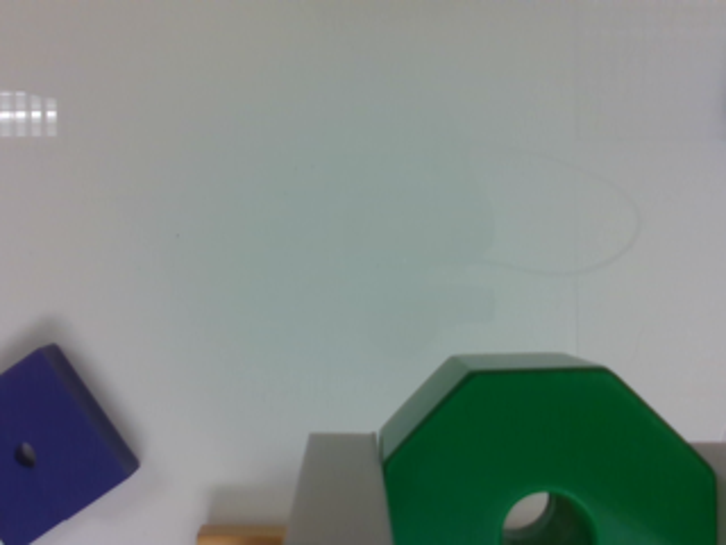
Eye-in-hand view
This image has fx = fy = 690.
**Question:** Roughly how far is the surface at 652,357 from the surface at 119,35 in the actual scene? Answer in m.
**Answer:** 0.323 m

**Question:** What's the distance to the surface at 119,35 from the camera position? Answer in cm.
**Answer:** 36.0 cm

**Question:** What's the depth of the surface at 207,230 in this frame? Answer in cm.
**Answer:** 36.4 cm

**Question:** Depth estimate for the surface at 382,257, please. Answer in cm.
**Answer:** 36.4 cm

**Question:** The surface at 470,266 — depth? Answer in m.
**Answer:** 0.365 m

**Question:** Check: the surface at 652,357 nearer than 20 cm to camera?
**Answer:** nope

